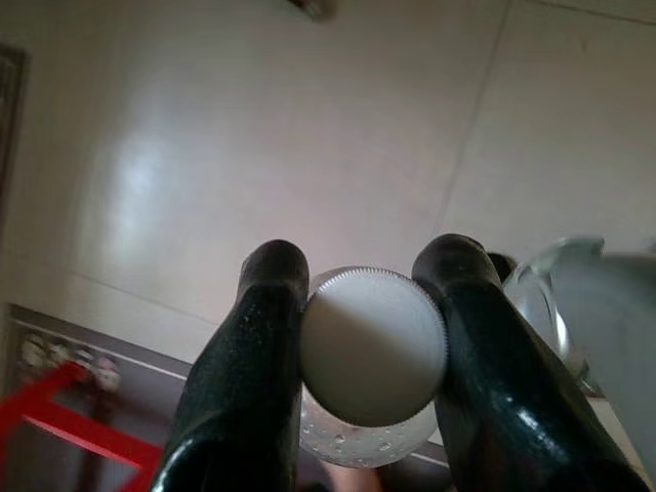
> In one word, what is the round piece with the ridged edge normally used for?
Sealing
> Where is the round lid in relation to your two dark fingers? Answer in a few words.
Between the two fingers
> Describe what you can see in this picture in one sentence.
Two dark, glossy gripper fingers hold a clear container with a round whitish lid, with a pale surface behind it, a red frame-like object at lower left and a clear glass-like item at right.
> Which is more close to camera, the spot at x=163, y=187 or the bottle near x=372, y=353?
The bottle near x=372, y=353.
